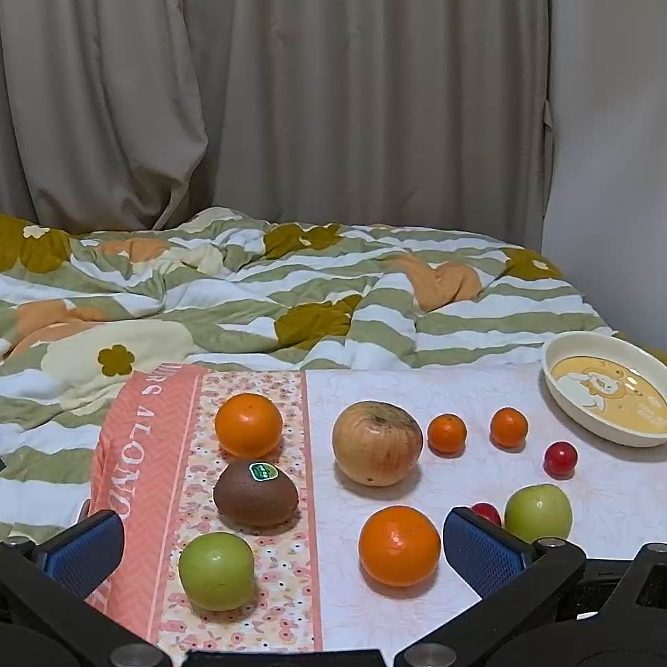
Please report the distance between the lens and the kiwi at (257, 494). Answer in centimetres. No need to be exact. I'd estimate 36 centimeters.
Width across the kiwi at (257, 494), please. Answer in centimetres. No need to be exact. roughly 6 centimeters
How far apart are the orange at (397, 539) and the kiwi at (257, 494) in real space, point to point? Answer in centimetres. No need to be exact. roughly 11 centimeters
